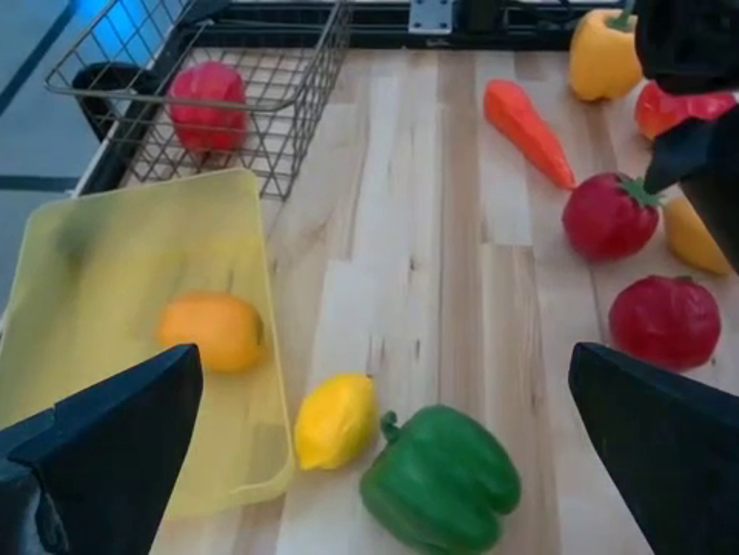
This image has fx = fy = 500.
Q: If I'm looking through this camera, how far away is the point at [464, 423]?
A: 29.0 cm.
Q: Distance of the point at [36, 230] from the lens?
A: 38.3 cm.
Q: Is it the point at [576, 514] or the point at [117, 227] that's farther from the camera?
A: The point at [117, 227].
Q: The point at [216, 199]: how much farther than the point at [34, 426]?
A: 35.7 cm.
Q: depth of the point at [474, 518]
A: 26.3 cm.
